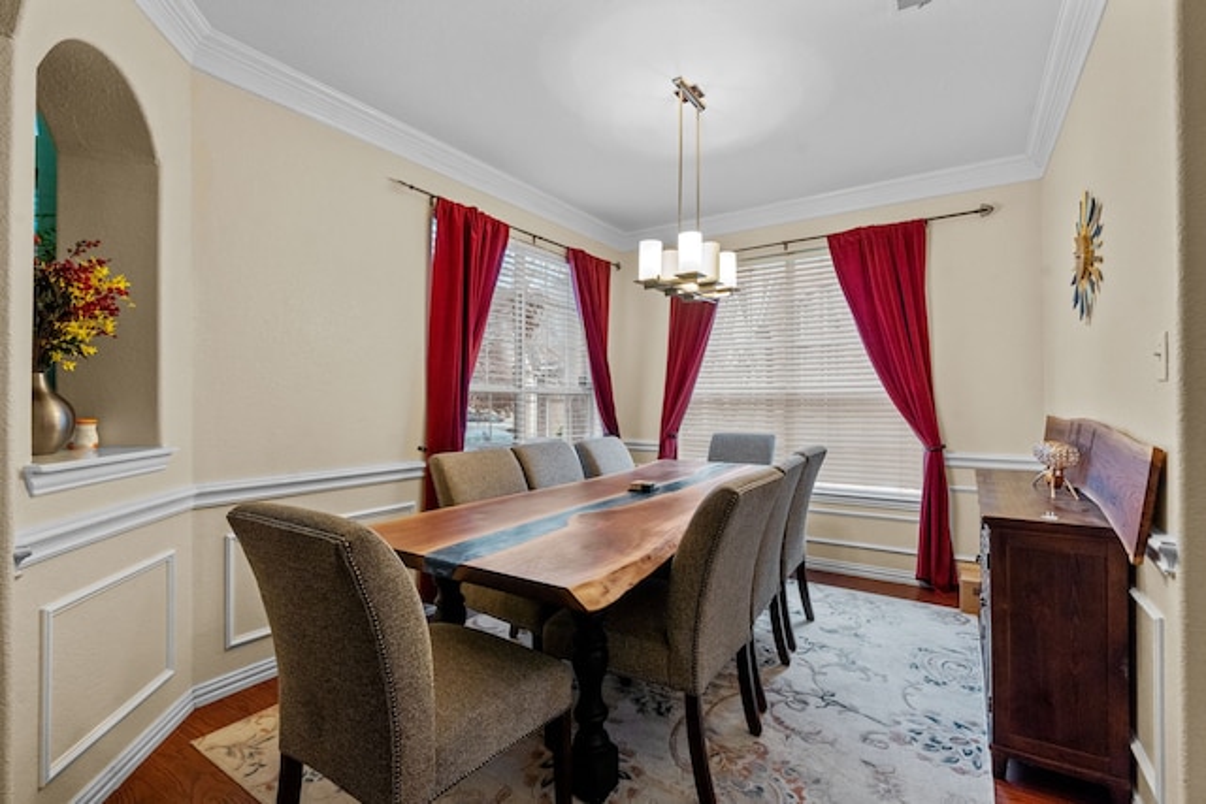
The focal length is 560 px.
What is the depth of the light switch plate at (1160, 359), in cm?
142.0
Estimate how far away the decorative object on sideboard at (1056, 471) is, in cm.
205.3
